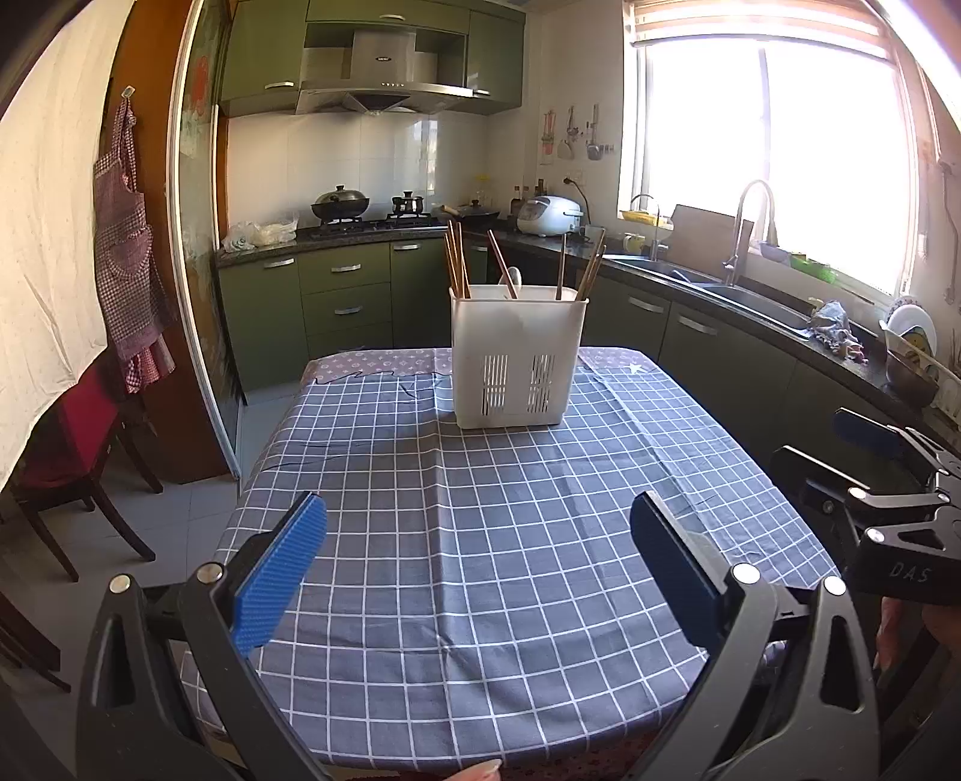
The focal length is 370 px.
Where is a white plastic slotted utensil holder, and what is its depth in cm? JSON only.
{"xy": [515, 354], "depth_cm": 39.4}
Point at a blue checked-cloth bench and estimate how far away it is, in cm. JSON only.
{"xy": [481, 541], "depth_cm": 29.7}
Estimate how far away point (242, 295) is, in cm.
146.2
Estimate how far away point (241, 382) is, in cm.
166.3
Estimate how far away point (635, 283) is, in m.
1.016
